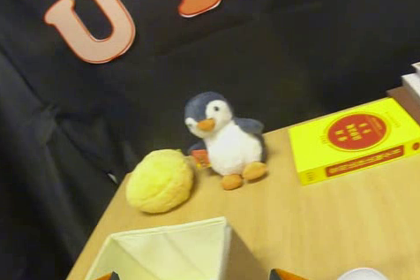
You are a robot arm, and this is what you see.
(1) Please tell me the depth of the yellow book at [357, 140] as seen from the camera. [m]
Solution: 0.495
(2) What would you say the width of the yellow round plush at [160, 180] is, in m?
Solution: 0.157
